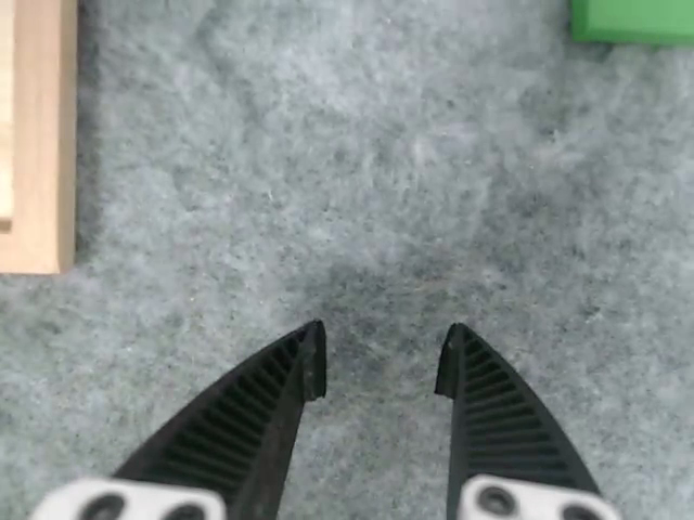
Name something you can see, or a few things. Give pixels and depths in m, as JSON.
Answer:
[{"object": "desk", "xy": [434, 163], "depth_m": 0.137}]

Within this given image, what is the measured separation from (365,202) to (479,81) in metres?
0.046

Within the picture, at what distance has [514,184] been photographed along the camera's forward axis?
14.0 centimetres

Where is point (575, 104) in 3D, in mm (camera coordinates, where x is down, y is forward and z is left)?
(-42, 139, -66)

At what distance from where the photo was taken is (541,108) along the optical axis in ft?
0.454

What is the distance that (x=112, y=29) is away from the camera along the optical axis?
12.8cm

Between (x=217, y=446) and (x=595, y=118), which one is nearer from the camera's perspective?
(x=217, y=446)

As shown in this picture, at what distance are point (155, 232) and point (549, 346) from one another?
11.6 cm

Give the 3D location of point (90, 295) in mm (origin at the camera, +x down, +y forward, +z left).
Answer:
(11, 132, 67)

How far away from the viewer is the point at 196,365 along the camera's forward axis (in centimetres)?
13.6

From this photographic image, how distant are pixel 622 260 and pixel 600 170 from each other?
2.7cm

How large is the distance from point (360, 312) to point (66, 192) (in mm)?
82

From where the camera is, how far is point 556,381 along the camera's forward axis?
5.71 inches

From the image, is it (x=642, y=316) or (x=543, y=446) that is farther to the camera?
(x=642, y=316)

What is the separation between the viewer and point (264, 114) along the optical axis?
13.3 cm

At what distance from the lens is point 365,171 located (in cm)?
13.6

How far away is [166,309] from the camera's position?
13.4 centimetres
